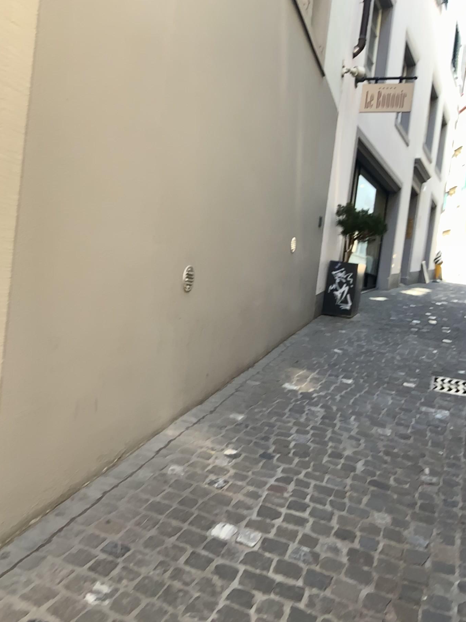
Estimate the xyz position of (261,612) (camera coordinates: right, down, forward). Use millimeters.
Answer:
(91, 960, 1742)

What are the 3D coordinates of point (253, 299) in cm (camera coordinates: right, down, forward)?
(17, -10, 455)

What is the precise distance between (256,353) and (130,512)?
265 centimetres

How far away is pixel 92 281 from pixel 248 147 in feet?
6.91

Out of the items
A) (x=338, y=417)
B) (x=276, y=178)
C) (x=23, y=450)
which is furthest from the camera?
(x=276, y=178)

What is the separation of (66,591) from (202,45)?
2.64 metres

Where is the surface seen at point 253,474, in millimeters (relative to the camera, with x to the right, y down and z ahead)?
(101, 792, 2663)

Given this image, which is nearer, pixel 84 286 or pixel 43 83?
pixel 43 83

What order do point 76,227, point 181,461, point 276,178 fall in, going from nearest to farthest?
1. point 76,227
2. point 181,461
3. point 276,178

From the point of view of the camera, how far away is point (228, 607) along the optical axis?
1748mm

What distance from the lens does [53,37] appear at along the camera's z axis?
74.1 inches

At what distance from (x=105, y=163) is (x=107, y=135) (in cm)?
11

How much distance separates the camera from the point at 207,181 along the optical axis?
3.29 metres

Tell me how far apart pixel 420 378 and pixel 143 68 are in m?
3.33

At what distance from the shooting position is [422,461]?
2956 millimetres

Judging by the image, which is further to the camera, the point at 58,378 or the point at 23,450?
the point at 58,378

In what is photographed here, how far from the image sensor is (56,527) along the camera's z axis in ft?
6.83

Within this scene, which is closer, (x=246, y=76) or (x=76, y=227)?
(x=76, y=227)

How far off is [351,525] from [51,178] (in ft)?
5.95

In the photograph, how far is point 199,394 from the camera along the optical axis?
362cm

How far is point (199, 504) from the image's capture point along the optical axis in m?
2.34

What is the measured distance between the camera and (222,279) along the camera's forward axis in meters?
3.77

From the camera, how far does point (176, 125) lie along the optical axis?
9.18 ft
